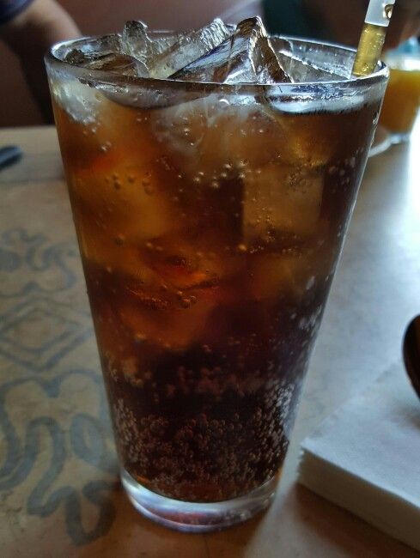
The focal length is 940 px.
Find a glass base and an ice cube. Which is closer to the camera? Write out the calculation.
Glass base: pixel (197, 510), depth ≈ 31.6 cm
Ice cube: pixel (238, 59), depth ≈ 26.7 cm
Comparison: 26.7 < 31.6
Answer: ice cube
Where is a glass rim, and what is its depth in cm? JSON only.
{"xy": [215, 84], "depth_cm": 24.4}
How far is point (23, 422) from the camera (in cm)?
36.0
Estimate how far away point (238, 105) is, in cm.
24.8
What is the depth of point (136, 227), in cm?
26.9
